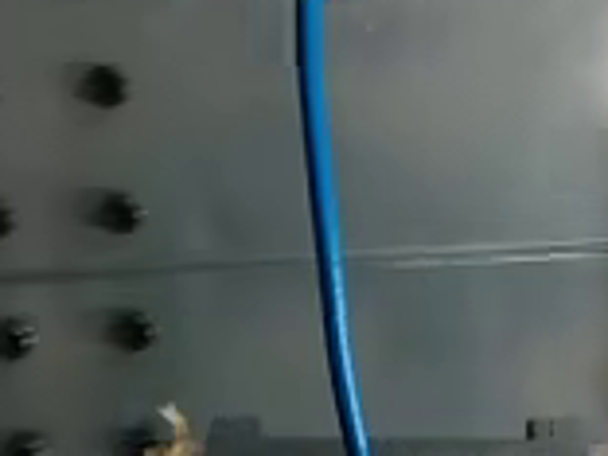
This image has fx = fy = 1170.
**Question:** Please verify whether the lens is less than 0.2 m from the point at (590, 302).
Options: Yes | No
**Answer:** No

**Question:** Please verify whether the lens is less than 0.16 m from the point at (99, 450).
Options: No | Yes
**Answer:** No

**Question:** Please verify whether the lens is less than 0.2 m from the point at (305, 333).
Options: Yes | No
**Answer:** No

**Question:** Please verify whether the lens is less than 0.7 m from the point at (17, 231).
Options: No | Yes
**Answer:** Yes

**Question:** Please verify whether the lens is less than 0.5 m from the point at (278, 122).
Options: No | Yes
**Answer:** Yes

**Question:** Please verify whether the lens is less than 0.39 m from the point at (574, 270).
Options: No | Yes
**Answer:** Yes

